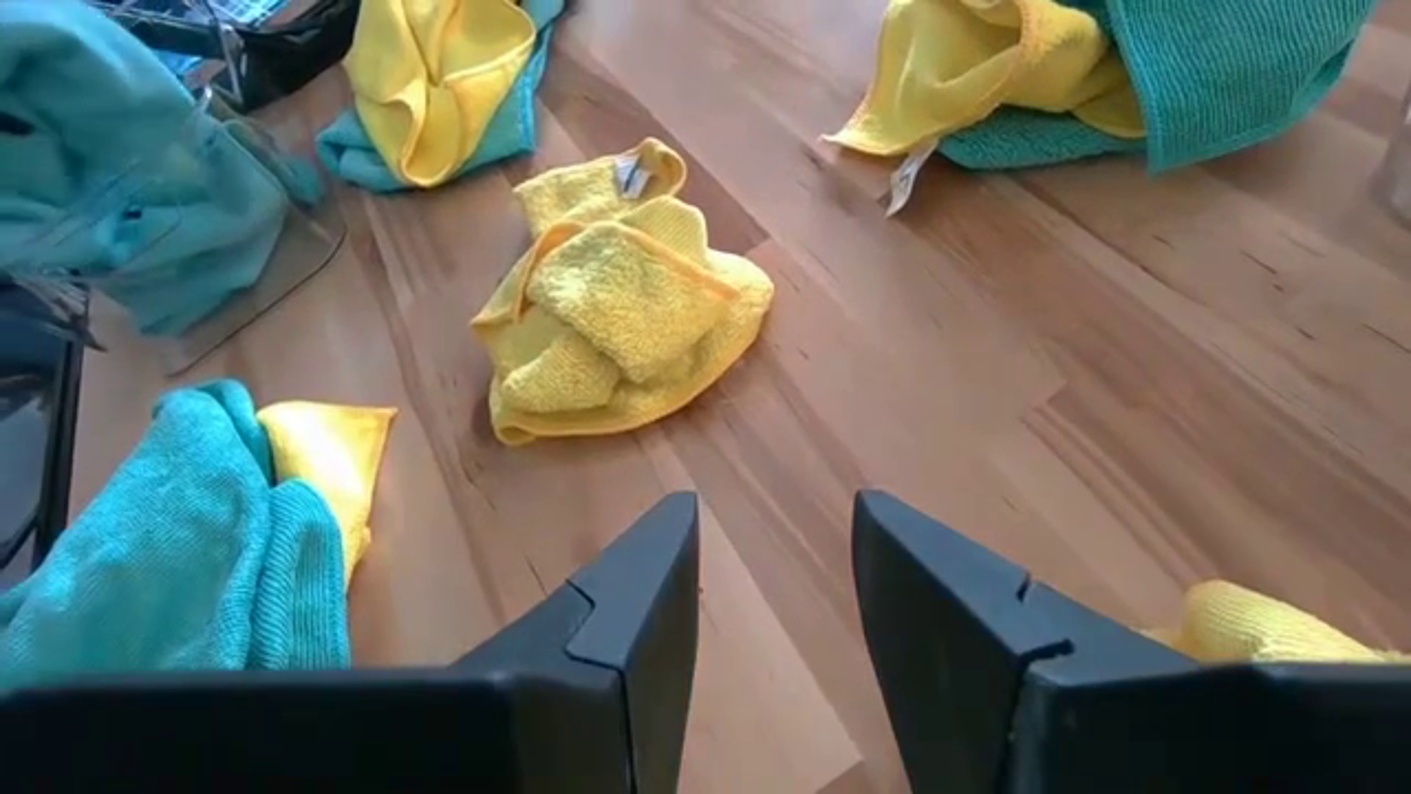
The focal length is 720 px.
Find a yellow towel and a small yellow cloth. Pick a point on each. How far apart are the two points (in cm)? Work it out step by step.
Yellow towel: at (620, 318), depth ~ 27.6 cm
Small yellow cloth: at (977, 56), depth ~ 27.2 cm
Offset in the image plane ~ 17.0 cm
Depth offset = 27.6 - 27.2 = 0.4 cm
Straight-line distance = sqrt(offset in the image plane**2 + depth offset**2) = sqrt(17.0**2 + 0.4**2) = 17.0 cm
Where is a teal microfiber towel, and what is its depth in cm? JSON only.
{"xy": [188, 576], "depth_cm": 27.3}
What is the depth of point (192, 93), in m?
0.407
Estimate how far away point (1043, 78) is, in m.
0.260
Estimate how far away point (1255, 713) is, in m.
0.037
